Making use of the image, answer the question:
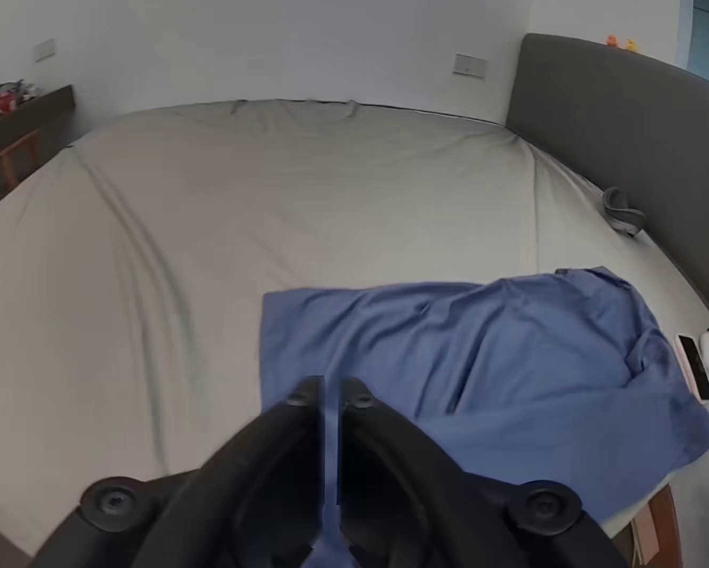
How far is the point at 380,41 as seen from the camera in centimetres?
101.4

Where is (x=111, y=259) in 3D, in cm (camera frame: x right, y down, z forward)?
(-38.6, -2.9, 37.7)

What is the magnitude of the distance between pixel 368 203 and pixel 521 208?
14.44 inches

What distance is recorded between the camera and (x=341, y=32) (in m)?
0.970

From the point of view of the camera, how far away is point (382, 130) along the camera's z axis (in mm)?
907

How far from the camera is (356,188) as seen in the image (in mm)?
598

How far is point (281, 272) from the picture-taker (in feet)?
1.332

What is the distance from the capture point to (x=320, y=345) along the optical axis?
1.083 feet

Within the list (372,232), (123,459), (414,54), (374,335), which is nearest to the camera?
(123,459)

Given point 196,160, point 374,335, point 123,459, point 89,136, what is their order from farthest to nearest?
point 89,136 > point 196,160 > point 374,335 > point 123,459

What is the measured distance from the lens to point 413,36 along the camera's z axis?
1.005 metres

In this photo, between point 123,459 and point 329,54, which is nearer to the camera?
point 123,459

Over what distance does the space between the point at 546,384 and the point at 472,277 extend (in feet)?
0.634

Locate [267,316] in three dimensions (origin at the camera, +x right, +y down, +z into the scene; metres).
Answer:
(-0.103, 0.040, 0.350)

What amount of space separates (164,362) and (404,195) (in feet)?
1.695

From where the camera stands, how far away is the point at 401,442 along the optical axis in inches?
2.91

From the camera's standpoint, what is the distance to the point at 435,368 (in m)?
0.320

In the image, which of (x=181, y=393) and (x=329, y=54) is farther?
(x=329, y=54)

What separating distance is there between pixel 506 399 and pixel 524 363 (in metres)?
0.061

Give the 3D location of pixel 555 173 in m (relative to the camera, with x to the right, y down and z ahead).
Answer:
(0.699, -0.353, 0.843)

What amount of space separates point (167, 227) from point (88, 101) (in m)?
1.401

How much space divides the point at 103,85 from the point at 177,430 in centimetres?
166.2

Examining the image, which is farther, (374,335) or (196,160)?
(196,160)
